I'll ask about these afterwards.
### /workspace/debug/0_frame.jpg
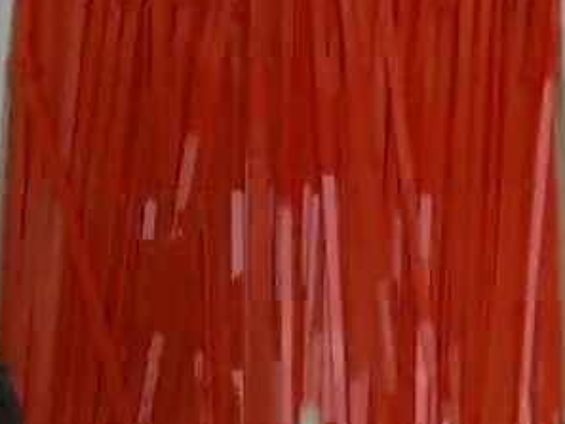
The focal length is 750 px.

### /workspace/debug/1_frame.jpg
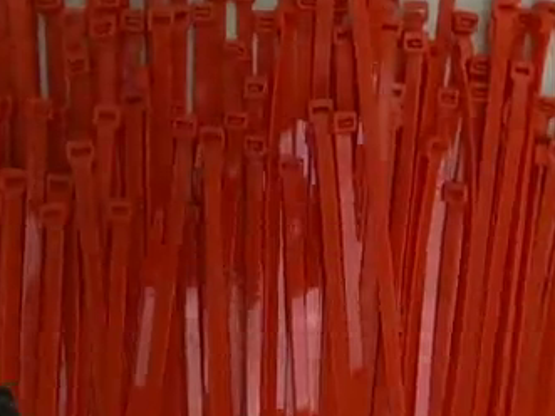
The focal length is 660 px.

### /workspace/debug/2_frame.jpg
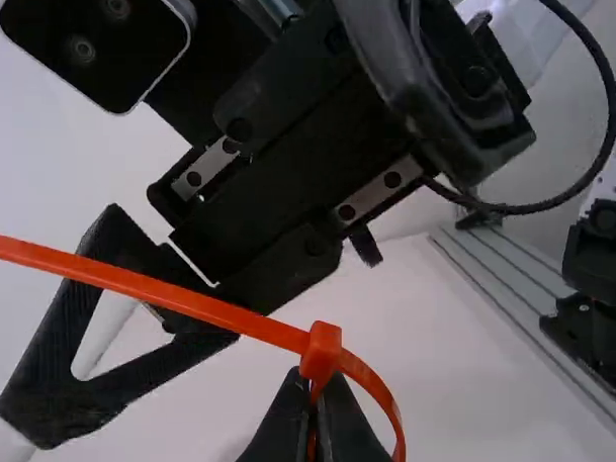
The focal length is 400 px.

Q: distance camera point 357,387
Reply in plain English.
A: Approximately 0.499 m.
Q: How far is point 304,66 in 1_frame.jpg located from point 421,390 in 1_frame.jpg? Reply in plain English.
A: Looks like 0.135 m.
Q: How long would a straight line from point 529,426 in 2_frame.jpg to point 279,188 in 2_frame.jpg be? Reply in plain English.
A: The distance is about 0.409 m.
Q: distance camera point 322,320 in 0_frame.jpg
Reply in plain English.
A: The depth is 0.344 m.
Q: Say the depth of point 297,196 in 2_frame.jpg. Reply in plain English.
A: Close to 0.137 m.
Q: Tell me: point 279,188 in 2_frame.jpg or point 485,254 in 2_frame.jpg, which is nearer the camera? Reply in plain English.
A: Point 279,188 in 2_frame.jpg is nearer the lens.
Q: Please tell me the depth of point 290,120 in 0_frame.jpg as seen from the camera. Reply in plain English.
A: The camera is 0.346 m from point 290,120 in 0_frame.jpg.
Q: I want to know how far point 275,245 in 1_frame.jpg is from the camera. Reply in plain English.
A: About 0.250 m from the camera.
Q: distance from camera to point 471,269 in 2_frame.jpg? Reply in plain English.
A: Around 0.667 m.
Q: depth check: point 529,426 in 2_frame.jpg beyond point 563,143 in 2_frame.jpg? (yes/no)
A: No.
